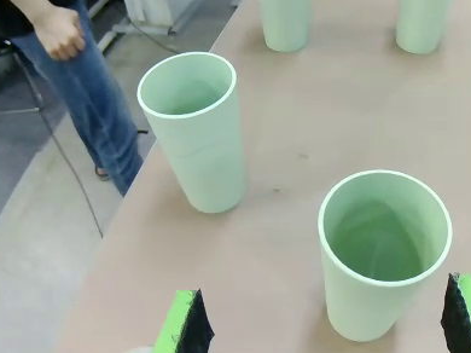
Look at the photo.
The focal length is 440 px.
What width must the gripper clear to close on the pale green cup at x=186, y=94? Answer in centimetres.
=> 7.5 centimetres
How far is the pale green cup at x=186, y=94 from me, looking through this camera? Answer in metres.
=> 0.418 metres
